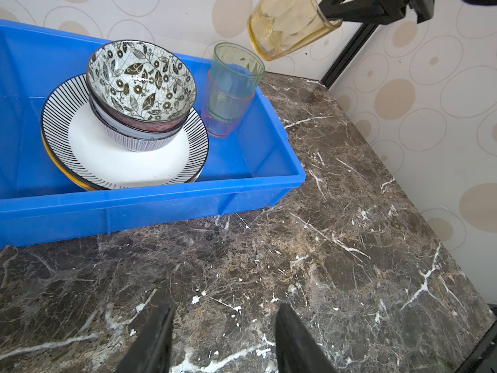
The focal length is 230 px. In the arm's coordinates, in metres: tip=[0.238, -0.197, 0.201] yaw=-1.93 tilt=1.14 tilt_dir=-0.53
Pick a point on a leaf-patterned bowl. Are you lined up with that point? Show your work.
Leaf-patterned bowl: at (141, 82)
Where the gripper would land, going straight down: (154, 353)
Error right in the image ≈ -0.078 m
Error up in the image ≈ 0.273 m
Image right, in the arm's axes = (cos(yaw), sin(yaw)) = (cos(-1.93), sin(-1.93)) = (-0.352, -0.936)
Image up, in the arm's axes = (-sin(yaw), cos(yaw)) = (0.936, -0.352)
Move = error right · image right + error up · image up = -0.078 · (-0.352, -0.936) + 0.273 · (0.936, -0.352) = (0.283, -0.023) m
New position = tip + move = (0.238, -0.197) + (0.283, -0.023) = (0.521, -0.220) m
Distance to move = √(0.283² + (-0.023)²) = 0.284 m
Lined up (within 0.02 m)? 0.284 ≥ 0.02, so no
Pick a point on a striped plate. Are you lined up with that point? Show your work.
Striped plate: at (95, 163)
Where the gripper would land, going straight down: (154, 353)
Error right in the image ≈ -0.107 m
Error up in the image ≈ 0.178 m
Image right, in the arm's axes = (cos(yaw), sin(yaw)) = (cos(-1.93), sin(-1.93)) = (-0.352, -0.936)
Image up, in the arm's axes = (-sin(yaw), cos(yaw)) = (0.936, -0.352)
Move = error right · image right + error up · image up = -0.107 · (-0.352, -0.936) + 0.178 · (0.936, -0.352) = (0.204, 0.037) m
New position = tip + move = (0.238, -0.197) + (0.204, 0.037) = (0.442, -0.160) m
Distance to move = √(0.204² + 0.037²) = 0.207 m
Lined up (within 0.02 m)? 0.207 ≥ 0.02, so no
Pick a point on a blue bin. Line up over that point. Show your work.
Blue bin: at (7, 167)
Where the gripper would land, going straight down: (154, 353)
Error right in the image ≈ -0.189 m
Error up in the image ≈ 0.153 m
Image right, in the arm's axes = (cos(yaw), sin(yaw)) = (cos(-1.93), sin(-1.93)) = (-0.352, -0.936)
Image up, in the arm's axes = (-sin(yaw), cos(yaw)) = (0.936, -0.352)
Move = error right · image right + error up · image up = -0.189 · (-0.352, -0.936) + 0.153 · (0.936, -0.352) = (0.210, 0.123) m
New position = tip + move = (0.238, -0.197) + (0.210, 0.123) = (0.448, -0.074) m
Distance to move = √(0.210² + 0.123²) = 0.243 m
Lined up before moving (within 0.02 m)? 0.243 ≥ 0.02, so no
